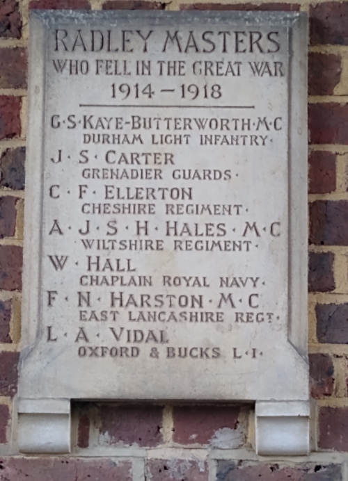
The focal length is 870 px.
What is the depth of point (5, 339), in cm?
154.2
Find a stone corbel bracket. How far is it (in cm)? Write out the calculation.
Pixel: (44, 426)
Endpoints: (41, 399), (46, 453)
Size in the image = sqrt((46 - 41)**2 + (453 - 399)**2) = 54 px
Physical size ~ 9.3 cm
Depth = focal length * physical size / size in the image = 870 * 9.3 / 54 = 149.8 cm
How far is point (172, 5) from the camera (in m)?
1.574
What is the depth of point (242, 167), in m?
1.511
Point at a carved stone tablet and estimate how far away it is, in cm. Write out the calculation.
Pixel: (165, 216)
Endpoints: (165, 397), (168, 14)
Size in the image = sqrt((168 - 165)**2 + (397 - 14)**2) = 383 px
Physical size ~ 66.0 cm
Depth = focal length * physical size / size in the image = 870 * 66.0 / 383 = 149.9 cm
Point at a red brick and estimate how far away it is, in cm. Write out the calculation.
Pixel: (276, 471)
Endpoints: (218, 471), (340, 473)
Size in the image = sqrt((340 - 218)**2 + (473 - 471)**2) = 122 px
Physical size ~ 21.3 cm
Depth = focal length * physical size / size in the image = 870 * 21.3 / 122 = 151.9 cm
